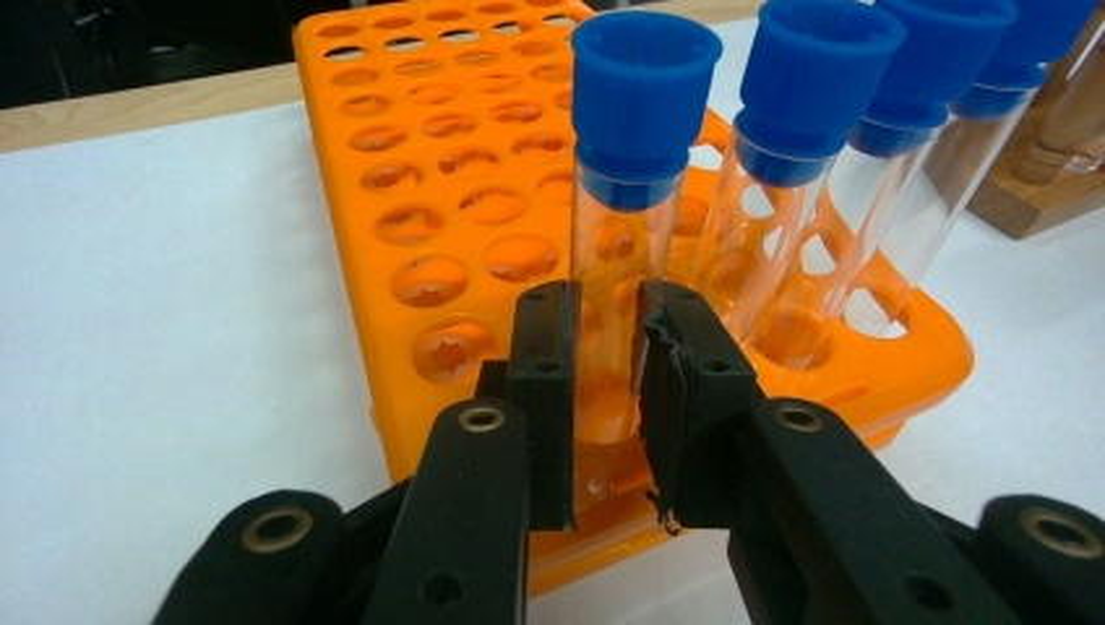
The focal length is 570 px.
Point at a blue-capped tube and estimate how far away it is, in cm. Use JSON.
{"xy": [827, 45], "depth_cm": 6.0}
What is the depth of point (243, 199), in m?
0.233
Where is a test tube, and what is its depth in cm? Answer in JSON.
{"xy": [1041, 32], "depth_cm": 7.9}
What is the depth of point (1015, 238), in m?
0.218
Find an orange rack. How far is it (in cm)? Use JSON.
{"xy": [436, 74], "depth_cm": 20.4}
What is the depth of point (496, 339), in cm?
12.1
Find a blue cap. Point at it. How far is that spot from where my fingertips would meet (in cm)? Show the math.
Where the fingertips would meet: at (604, 345), depth: about 11.2 cm
Blue cap: at (647, 53), depth: about 5.8 cm
Ahead = object depth - fingertip depth = 5.8 - 11.2 = -5.4 cm
Right of the fingertips: about -0.1 cm
Down from the fingertips: about -3.3 cm
Straight-line distance = sqrt(ahead^2 + right^2 + down^2) = sqrt((-5.4)^2 + (-0.1)^2 + (-3.3)^2) = 6.3 cm
